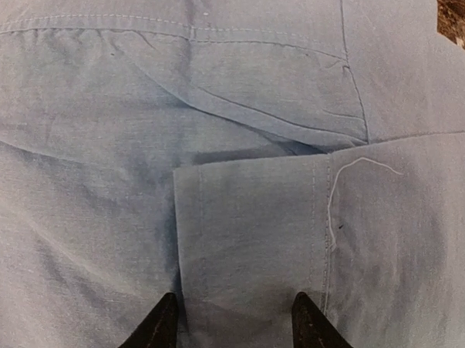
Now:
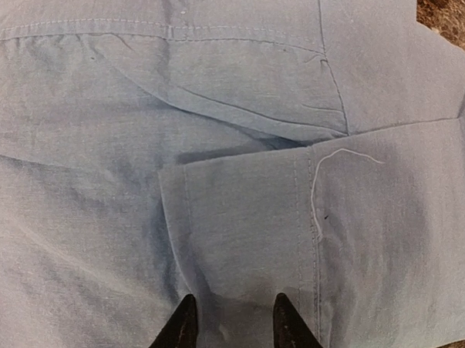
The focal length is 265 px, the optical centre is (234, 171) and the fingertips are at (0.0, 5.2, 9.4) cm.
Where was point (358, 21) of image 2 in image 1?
[381, 29]
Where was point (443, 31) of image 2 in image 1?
out of view
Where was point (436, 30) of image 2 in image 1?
[460, 40]
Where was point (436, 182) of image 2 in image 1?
[452, 194]
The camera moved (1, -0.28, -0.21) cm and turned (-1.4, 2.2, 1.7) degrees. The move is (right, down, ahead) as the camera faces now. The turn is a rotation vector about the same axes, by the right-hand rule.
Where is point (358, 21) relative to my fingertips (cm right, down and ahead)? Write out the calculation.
Match in image 1: (381, 29)
Lens distortion: too large to triangulate
Depth: about 12.7 cm
Right of the camera: about 7.4 cm
Down from the camera: about -8.8 cm
Offset = (right, down, depth) - fingertips = (7.4, -8.8, 12.7) - (0.0, 5.2, 9.4) = (7.4, -14.0, 3.3) cm
Would closing now pinch that exact spot? no
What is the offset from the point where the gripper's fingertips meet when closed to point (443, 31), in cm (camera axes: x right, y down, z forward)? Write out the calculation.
Match in image 1: out of view, so can't triangulate
Depth: about 13.4 cm
Right of the camera: about 15.5 cm
Down from the camera: about -10.4 cm
Offset = (right, down, depth) - fingertips = (15.5, -10.4, 13.4) - (0.0, 5.2, 9.4) = (15.5, -15.6, 4.0) cm
Would closing now pinch that exact spot? no
